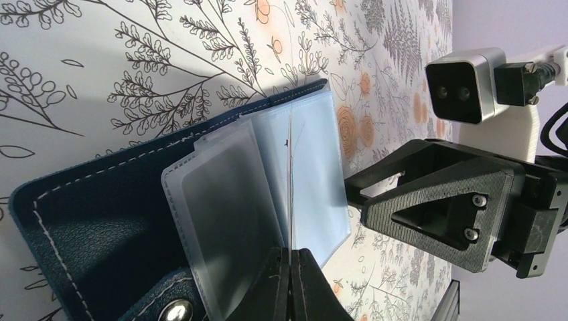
Q1. Distance, pixel 105,107 to pixel 213,39 in centimetres?
A1. 5 centimetres

Q2. Figure out whether pixel 276,257 or pixel 397,288 is nearer the camera.
A2. Pixel 276,257

Q3. How far apart are pixel 397,288 and pixel 234,267 in real space, point to point in centimetres?
A3. 27 centimetres

Q4. What's the range from the camera to pixel 213,39 in centimetres?
A4. 12 centimetres

Q5. Depth-wise, which is further back, pixel 234,267 or pixel 342,20?
A5. Pixel 342,20

Q6. How far into the scene is pixel 105,107, counting from the camera in centimetres?
A6. 9 centimetres

Q7. Looking at this photo, what's the depth of pixel 179,88 in centimetres?
A7. 11 centimetres

